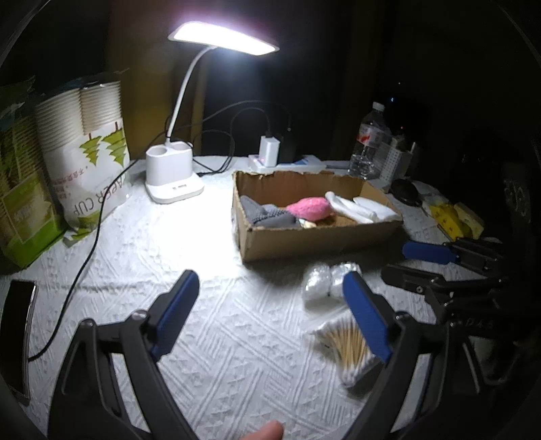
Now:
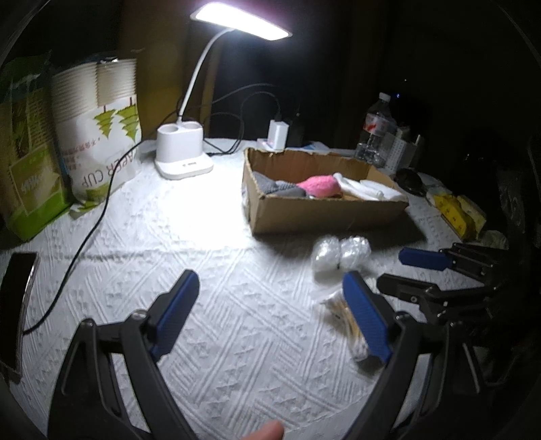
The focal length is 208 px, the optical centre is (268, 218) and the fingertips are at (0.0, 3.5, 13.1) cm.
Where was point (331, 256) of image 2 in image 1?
[321, 285]
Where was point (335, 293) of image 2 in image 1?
[324, 324]
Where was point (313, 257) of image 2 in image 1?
[303, 286]
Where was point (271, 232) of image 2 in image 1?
[261, 259]
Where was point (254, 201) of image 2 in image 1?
[243, 230]
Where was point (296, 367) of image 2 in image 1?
[286, 394]
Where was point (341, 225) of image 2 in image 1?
[333, 248]
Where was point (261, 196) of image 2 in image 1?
[249, 229]
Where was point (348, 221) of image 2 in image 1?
[340, 245]
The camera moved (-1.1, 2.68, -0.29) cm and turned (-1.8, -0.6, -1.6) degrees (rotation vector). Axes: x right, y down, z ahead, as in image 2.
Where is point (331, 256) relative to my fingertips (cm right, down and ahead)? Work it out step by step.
Same point in image 1: (321, 285)
Lens distortion: too large to triangulate
Estimated depth ≈ 21.9 cm
Right of the camera ≈ 6.9 cm
Down from the camera ≈ 4.2 cm
From the fingertips = (right, down, depth) − fingertips = (6.9, 4.2, 21.9) − (0.0, 3.5, 13.1) = (6.9, 0.7, 8.8) cm
If I closed now, would that point be between the fingertips? no
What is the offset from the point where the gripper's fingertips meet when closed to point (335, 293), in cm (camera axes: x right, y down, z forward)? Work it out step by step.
Same point in image 1: (324, 324)
Lens distortion: too large to triangulate
Estimated depth ≈ 18.5 cm
Right of the camera ≈ 6.5 cm
Down from the camera ≈ 7.4 cm
From the fingertips = (right, down, depth) − fingertips = (6.5, 7.4, 18.5) − (0.0, 3.5, 13.1) = (6.5, 3.9, 5.4) cm
If I closed now, would that point be between the fingertips? no
